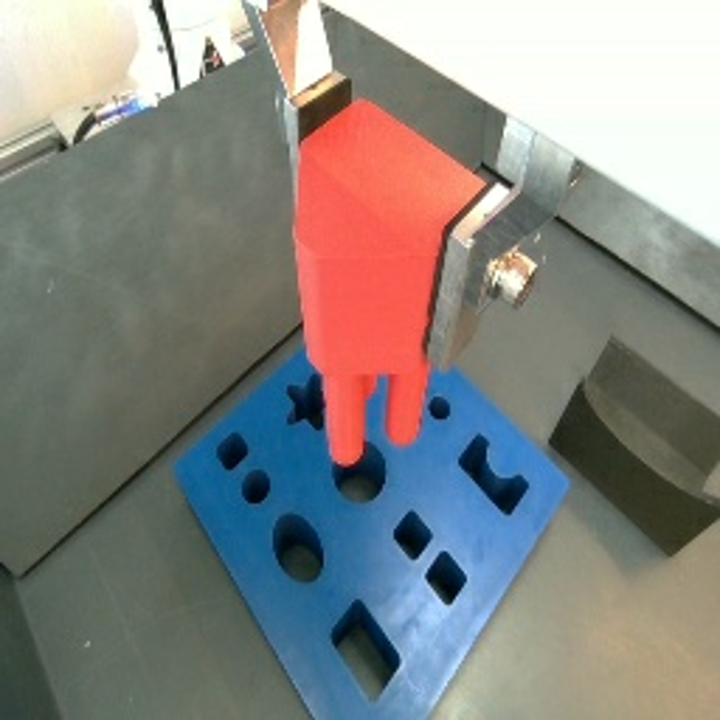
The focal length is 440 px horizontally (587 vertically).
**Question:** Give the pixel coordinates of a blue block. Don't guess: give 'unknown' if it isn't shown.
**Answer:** <260, 535>

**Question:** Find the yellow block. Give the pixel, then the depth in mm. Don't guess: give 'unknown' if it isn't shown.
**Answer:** unknown

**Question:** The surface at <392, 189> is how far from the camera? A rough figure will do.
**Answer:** approximately 124 mm

